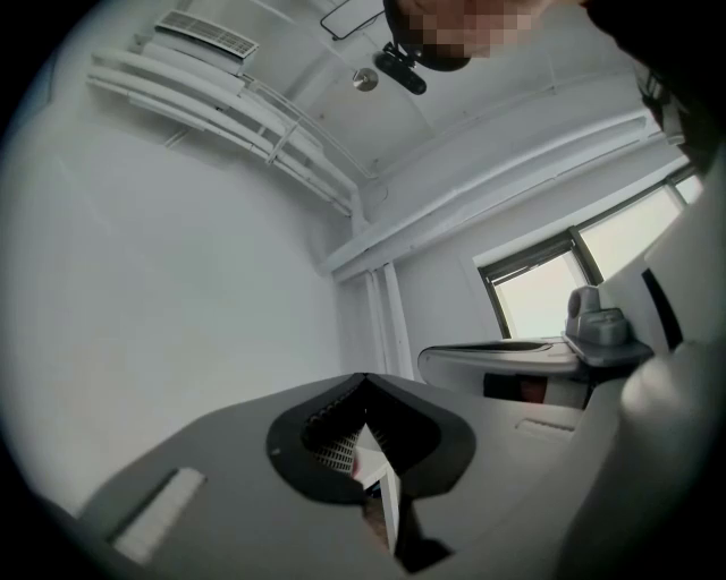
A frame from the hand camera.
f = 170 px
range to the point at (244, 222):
105 cm
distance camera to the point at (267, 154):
104 cm
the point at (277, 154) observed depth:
106 cm
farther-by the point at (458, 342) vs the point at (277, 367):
16 cm
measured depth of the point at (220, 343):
73 cm
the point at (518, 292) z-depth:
116 cm
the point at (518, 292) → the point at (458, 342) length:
74 cm
